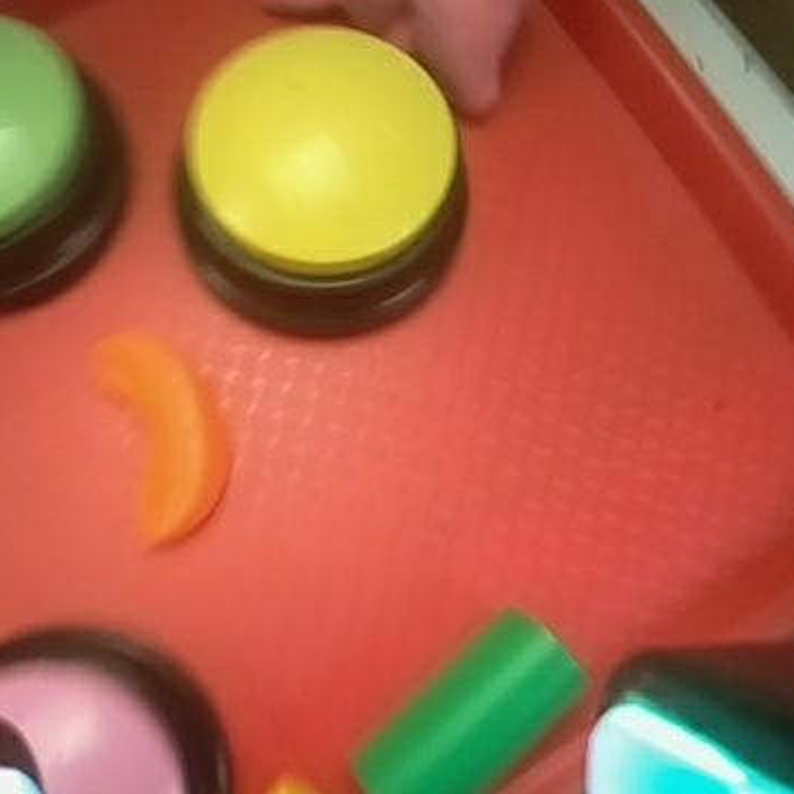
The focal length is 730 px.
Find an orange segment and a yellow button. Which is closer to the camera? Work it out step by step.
Orange segment: pixel (142, 372), depth ≈ 20.8 cm
Yellow button: pixel (319, 140), depth ≈ 18.6 cm
Comparison: 18.6 < 20.8
Closer: yellow button
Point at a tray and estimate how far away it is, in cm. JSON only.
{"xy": [635, 436], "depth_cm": 21.8}
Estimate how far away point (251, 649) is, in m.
0.206
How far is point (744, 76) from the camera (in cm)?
24.8
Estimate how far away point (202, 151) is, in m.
0.188
